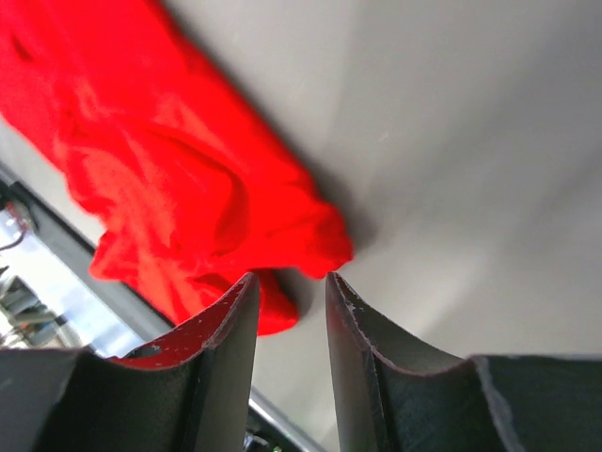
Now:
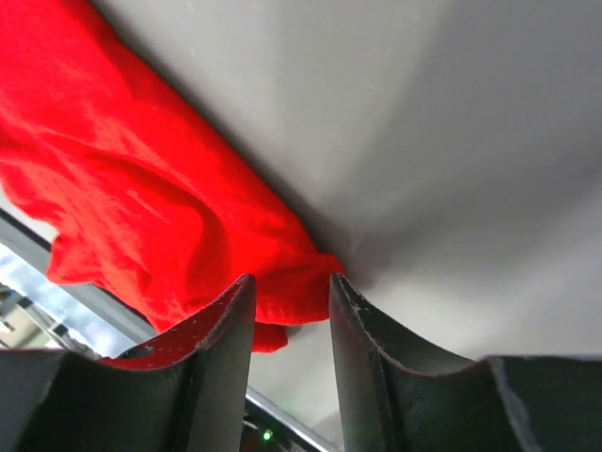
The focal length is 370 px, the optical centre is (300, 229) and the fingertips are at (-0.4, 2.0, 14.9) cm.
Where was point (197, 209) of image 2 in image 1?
[227, 173]
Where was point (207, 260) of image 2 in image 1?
[230, 219]
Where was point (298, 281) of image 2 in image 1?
[306, 229]
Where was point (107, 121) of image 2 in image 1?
[167, 95]
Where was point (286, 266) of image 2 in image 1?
[296, 219]
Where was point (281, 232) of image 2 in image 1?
[294, 187]
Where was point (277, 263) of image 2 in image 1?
[288, 217]
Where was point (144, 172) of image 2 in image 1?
[187, 145]
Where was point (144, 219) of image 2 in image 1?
[183, 185]
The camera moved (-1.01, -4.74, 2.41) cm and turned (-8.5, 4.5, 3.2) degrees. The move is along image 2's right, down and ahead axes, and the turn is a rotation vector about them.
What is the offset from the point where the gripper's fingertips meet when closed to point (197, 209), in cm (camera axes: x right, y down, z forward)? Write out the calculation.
Same point in image 1: (227, 173)
Lens distortion: small
With the camera's turn undone = (227, 173) rotated by (8.5, -4.5, -3.2) degrees = (188, 119)
Shift in y = 119 - 209 = -90 px
Pixels from centre = 119 - 229 = -110 px
Depth = (focal length * move down - pixels from centre * move ahead) / shift = (370 * (-4.74) - (-110) * 2.41) / (-90) = (-1753.8 - (-265.1)) / (-90) = -1488.7 / (-90) = 16.5 cm
Right of the camera = (x - centre x) * depth / focal length = (197 - 300) * 16.5 / 370 = -4.6 cm
Down from the camera = (y - centre y) * depth / focal length = (209 - 229) * 16.5 / 370 = -0.9 cm
From the fingertips = (right, down, depth) - fingertips = (-4.6, -0.9, 16.5) - (-0.4, 2.0, 14.9) = (-4.2, -2.9, 1.6) cm
Between the fingers? no
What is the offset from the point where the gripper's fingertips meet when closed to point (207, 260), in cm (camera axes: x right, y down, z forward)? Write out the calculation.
Same point in image 1: (230, 219)
Lens distortion: small
With the camera's turn undone = (230, 219) rotated by (8.5, -4.5, -3.2) degrees = (196, 168)
Shift in y = 168 - 260 = -92 px
Pixels from centre = 168 - 229 = -61 px
Depth = (focal length * move down - pixels from centre * move ahead) / shift = (370 * (-4.74) - (-61) * 2.41) / (-92) = (-1753.8 - (-147.01)) / (-92) = -1606.79 / (-92) = 17.5 cm
Right of the camera = (x - centre x) * depth / focal length = (207 - 300) * 17.5 / 370 = -4.4 cm
Down from the camera = (y - centre y) * depth / focal length = (260 - 229) * 17.5 / 370 = 1.5 cm
From the fingertips = (right, down, depth) - fingertips = (-4.4, 1.5, 17.5) - (-0.4, 2.0, 14.9) = (-4.0, -0.5, 2.6) cm
Between the fingers? no
